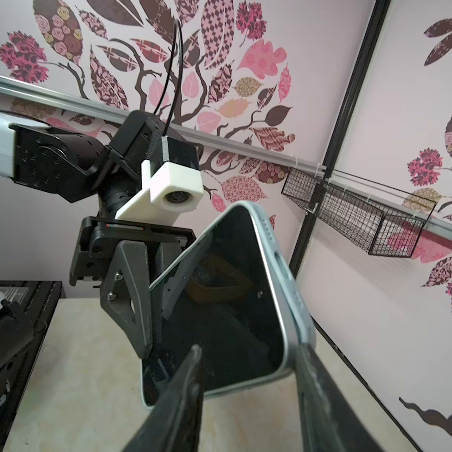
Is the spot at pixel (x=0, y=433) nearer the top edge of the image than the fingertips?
No.

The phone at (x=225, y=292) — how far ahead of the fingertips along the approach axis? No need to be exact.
Still 30 mm.

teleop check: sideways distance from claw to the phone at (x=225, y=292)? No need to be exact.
It's 13 mm to the left.

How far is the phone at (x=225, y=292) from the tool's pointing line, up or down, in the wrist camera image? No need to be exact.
Target offset 5 mm up.

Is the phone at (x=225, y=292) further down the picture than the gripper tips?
No.

